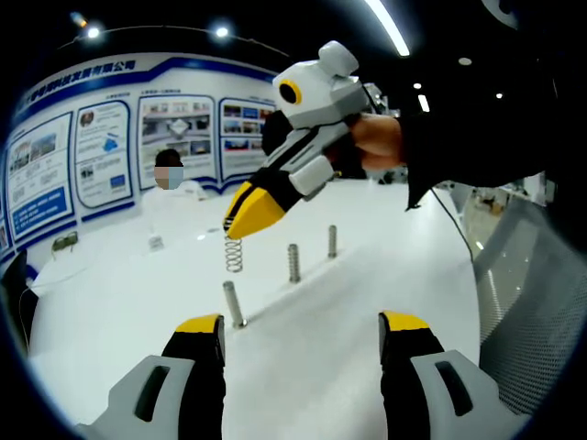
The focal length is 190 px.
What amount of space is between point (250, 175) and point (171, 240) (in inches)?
89.44

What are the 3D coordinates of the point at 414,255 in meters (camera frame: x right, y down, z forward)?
(0.226, 0.059, 0.326)

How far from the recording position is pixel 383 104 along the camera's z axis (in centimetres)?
225.6

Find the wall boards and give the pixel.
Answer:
(101,151)

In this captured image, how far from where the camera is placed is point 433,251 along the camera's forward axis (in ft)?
1.083

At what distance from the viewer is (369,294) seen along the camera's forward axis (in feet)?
0.773

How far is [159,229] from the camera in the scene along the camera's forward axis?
0.534 m

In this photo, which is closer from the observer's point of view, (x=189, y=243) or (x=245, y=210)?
(x=245, y=210)

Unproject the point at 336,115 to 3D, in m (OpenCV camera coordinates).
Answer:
(0.032, -0.091, 0.142)

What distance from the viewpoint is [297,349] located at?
0.531 ft

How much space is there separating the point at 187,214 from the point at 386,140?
0.772 metres

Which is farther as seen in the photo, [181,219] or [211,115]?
[211,115]

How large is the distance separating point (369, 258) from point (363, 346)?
193mm

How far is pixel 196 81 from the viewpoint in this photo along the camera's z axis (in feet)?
5.242

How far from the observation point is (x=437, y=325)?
6.24 inches

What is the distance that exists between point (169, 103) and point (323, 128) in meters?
2.307

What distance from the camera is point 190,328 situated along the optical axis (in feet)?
0.270

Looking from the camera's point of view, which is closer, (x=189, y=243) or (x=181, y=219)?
(x=189, y=243)
